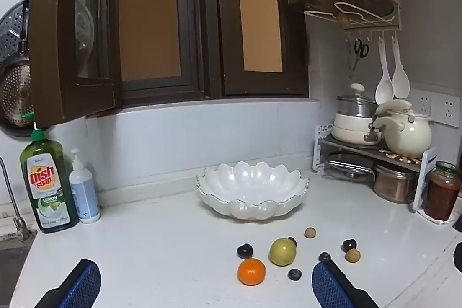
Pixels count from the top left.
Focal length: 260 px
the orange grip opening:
4 centimetres
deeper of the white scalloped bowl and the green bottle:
the white scalloped bowl
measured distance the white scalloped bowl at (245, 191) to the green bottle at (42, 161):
53 centimetres
